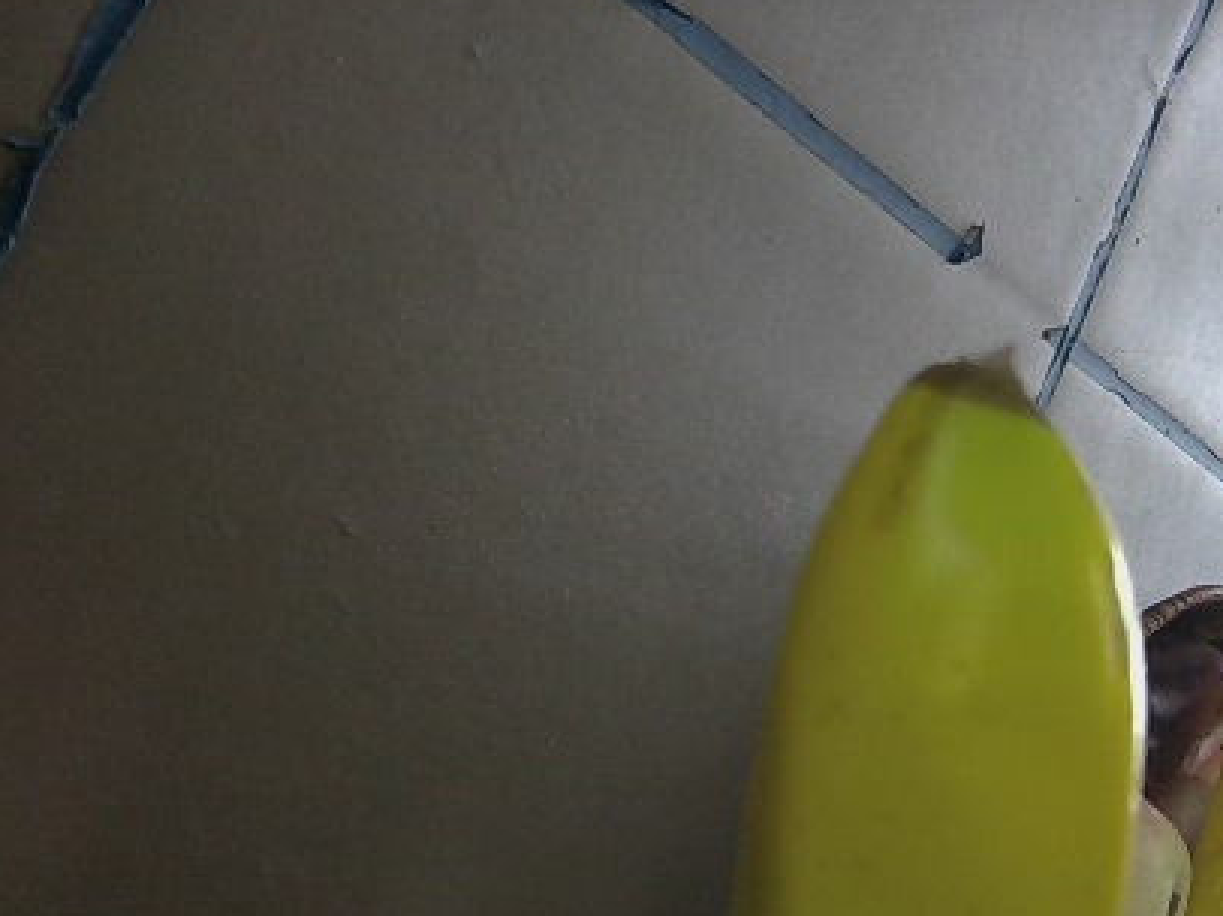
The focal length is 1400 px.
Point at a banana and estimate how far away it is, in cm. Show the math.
Pixel: (947, 772)
Opposite edges: (776, 696), (1138, 735)
Span in pixels = √((1138 − 776)² + (735 − 696)²) = 364 px
Physical span ≈ 3.3 cm
Distance = focal length × physical span ÷ span in pixels = 1400 × 3.3 ÷ 364 = 12.7 cm
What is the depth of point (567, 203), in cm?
38.5
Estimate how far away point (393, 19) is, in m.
0.336
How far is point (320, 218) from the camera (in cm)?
33.3
